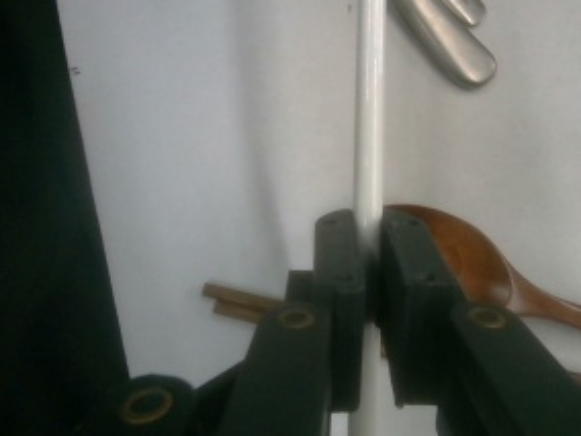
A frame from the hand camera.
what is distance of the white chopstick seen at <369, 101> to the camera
~8.3 centimeters
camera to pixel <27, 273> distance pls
~19.3 centimeters
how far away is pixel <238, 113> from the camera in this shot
~16.3 centimeters
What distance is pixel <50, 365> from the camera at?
~19.5 centimeters
